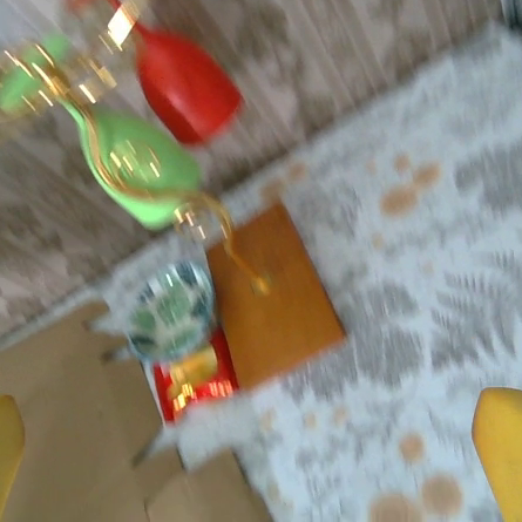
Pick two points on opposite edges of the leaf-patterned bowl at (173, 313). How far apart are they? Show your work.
Real size ≈ 11.7 cm
Opposite edges: (171, 264), (171, 360)
Size in pixels = 360 − 264 = 96 px
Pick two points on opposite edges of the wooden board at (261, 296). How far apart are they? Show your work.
Real size ≈ 12.2 cm
Opposite edges: (220, 316), (315, 271)
Size in pixels = √((315 − 220)² + (316 − 271)²) = 105 px
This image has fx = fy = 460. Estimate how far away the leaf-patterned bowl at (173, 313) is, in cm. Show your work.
Distance from the camera = focal length × real size / size in pixels = 460 × 11.7 / 96 = 56.1 cm
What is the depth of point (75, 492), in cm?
52.1
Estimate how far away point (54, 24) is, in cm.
48.5
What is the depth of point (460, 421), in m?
0.356
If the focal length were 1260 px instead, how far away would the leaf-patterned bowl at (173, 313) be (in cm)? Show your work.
Distance from the camera = focal length × real size / size in pixels = 1260 × 11.7 / 96 = 153.6 cm
